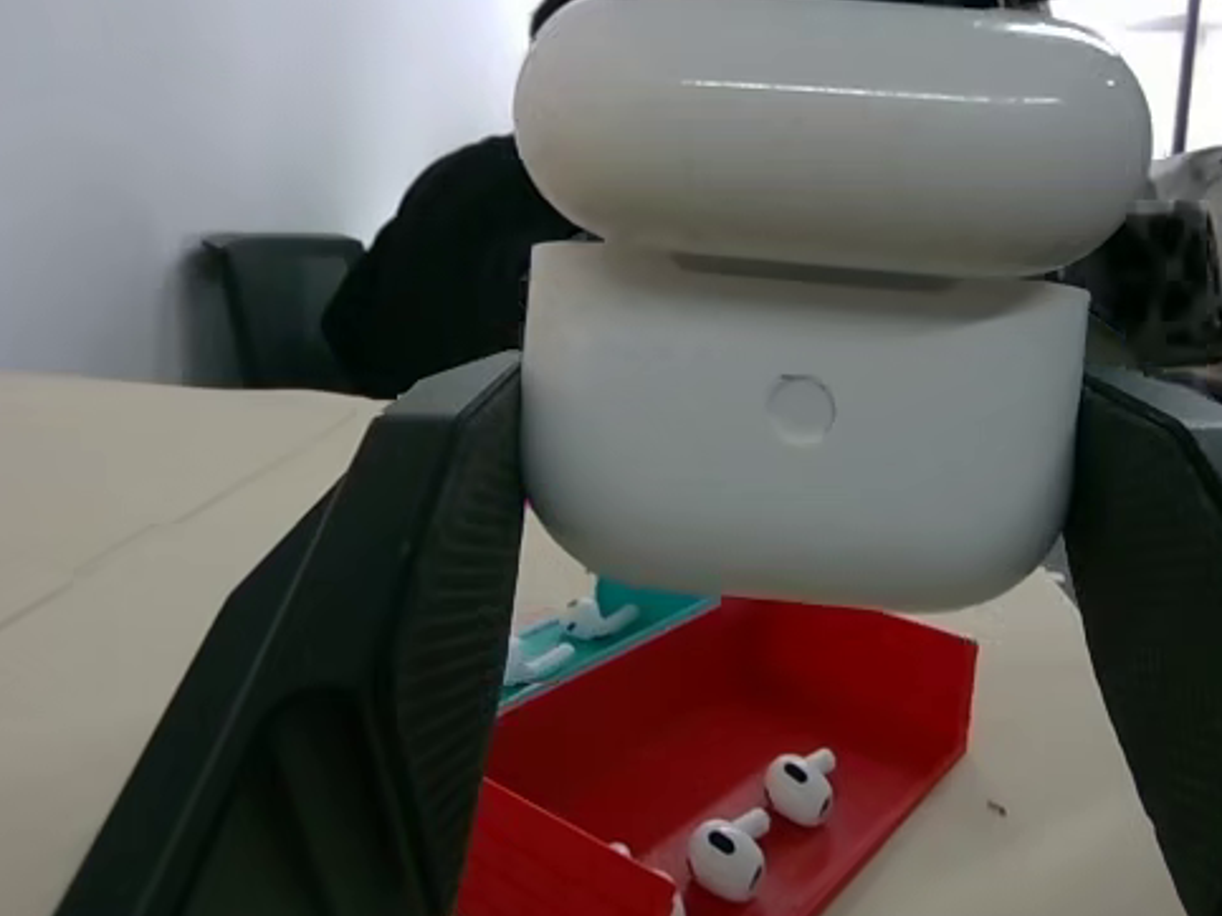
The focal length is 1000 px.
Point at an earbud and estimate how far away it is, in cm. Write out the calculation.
Pixel: (798, 778)
Opposite edges: (765, 788), (831, 788)
Span in pixels = 831 - 765 = 66 px
Actual span ≈ 1.8 cm
Distance = focal length * actual span / span in pixels = 1000 * 1.8 / 66 = 27.3 cm
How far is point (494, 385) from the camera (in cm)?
8.8
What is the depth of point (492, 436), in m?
0.08
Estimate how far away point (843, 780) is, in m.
0.30
